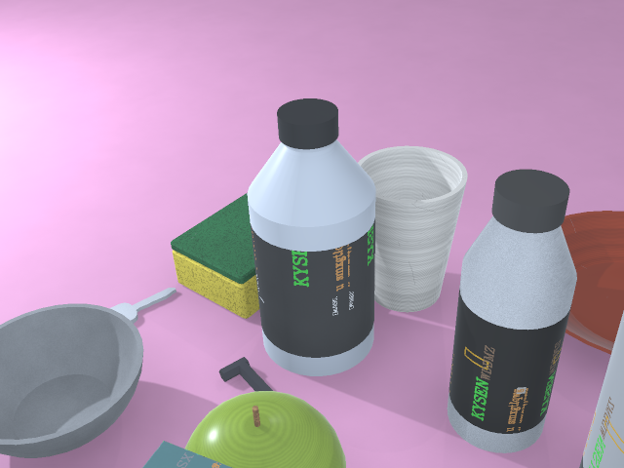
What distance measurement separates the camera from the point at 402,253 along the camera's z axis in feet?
1.34

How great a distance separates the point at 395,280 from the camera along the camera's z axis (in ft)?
1.40

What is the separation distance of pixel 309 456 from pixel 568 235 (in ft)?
0.89

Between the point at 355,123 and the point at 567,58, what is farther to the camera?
the point at 567,58

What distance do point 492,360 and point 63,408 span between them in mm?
231

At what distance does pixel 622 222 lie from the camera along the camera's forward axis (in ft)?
1.57

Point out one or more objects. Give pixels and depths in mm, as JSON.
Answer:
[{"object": "hex key", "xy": [246, 373], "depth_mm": 396}]

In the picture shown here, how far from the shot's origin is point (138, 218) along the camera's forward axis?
543 mm

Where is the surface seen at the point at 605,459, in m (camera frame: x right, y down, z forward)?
(0.114, 0.088, 0.273)

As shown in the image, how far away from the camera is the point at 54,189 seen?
23.03 inches

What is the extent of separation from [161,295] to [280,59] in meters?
0.42

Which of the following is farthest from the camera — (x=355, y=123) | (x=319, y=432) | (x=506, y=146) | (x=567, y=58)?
(x=567, y=58)

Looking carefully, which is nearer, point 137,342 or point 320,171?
point 320,171

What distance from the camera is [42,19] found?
0.96m

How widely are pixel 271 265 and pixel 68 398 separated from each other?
0.455 ft

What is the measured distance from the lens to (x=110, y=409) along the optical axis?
1.119ft

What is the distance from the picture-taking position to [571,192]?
1.799 ft

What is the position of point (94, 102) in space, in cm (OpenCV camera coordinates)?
(-22.5, -13.5, 72.5)
